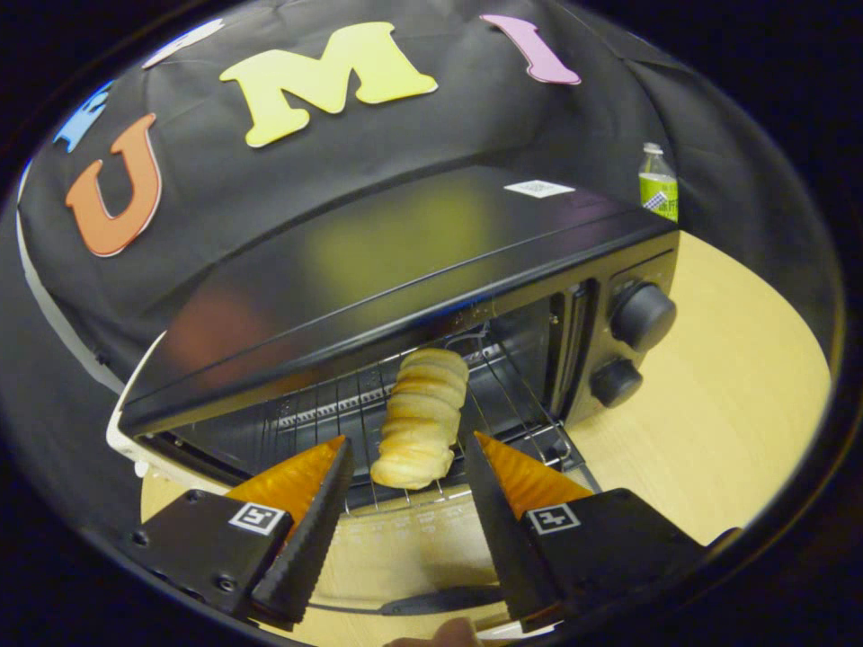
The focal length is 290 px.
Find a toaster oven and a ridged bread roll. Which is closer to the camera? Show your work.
Toaster oven: pixel (406, 296), depth ≈ 9.0 cm
Ridged bread roll: pixel (419, 426), depth ≈ 14.3 cm
Comparison: 9.0 < 14.3
Closer to the camera: toaster oven
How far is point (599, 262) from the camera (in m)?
0.08
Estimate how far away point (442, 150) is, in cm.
39.2
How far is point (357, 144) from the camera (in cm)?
36.3
